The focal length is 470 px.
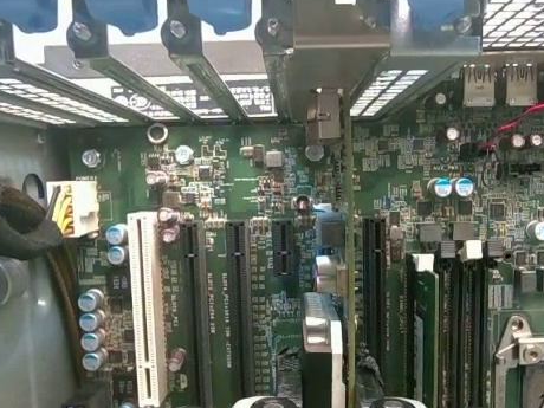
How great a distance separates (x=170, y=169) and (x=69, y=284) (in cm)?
6.9

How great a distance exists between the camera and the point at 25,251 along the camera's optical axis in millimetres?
161

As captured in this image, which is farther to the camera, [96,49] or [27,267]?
[27,267]

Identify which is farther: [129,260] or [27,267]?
[129,260]

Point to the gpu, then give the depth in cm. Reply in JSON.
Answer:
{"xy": [323, 374], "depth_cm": 12.4}

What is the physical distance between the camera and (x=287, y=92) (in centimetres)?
14.7

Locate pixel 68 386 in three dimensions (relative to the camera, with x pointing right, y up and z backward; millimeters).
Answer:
(-94, -84, -215)

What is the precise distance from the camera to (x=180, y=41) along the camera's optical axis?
0.338 ft

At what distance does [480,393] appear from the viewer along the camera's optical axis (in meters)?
0.208

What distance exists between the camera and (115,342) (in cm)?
21.7

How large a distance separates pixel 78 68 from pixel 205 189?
0.315 ft

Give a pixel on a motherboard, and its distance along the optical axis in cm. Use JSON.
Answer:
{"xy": [244, 186], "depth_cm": 21.2}

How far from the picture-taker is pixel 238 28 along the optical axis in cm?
9.9

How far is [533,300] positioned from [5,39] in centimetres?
22.2

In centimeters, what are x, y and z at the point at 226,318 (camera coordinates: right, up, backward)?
(-2.1, -5.3, -21.4)

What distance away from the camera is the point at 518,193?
0.206 meters

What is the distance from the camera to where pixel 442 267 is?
0.200 meters

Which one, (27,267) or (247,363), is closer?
(27,267)

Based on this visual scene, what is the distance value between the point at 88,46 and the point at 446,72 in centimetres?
8.6
